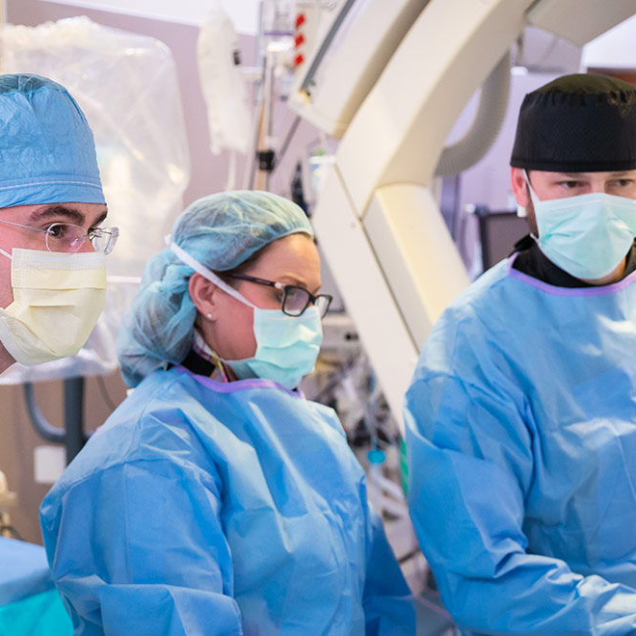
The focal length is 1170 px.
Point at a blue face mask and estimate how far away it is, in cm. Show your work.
Position in the image: (271, 334)
Opposite edges: (167, 240), (309, 371)
Span in the image = √((309 - 167)² + (371 - 240)²) = 193 px
Physical span ≈ 21.6 cm
Depth = focal length · physical span / span in the image = 1170 · 21.6 / 193 = 130.9 cm
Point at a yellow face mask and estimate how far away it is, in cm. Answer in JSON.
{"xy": [45, 302], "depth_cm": 98.8}
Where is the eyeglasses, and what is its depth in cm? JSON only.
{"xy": [63, 234], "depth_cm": 100.8}
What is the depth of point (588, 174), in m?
1.278
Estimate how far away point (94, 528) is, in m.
1.094
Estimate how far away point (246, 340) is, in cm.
129.5
